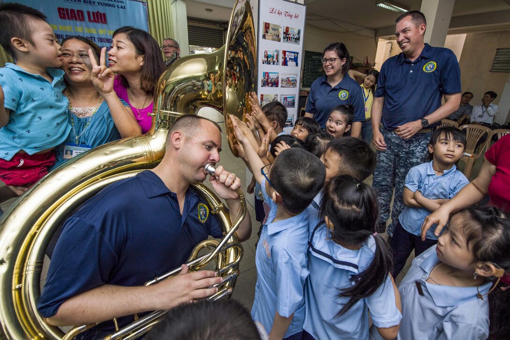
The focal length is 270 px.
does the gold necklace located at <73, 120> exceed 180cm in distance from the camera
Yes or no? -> no
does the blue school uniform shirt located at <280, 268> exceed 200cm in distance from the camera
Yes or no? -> no
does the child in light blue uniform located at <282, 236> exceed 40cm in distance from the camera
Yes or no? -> yes
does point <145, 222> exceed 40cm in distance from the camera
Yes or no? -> yes
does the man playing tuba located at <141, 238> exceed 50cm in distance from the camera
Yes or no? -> yes
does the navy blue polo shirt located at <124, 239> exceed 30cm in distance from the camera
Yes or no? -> yes
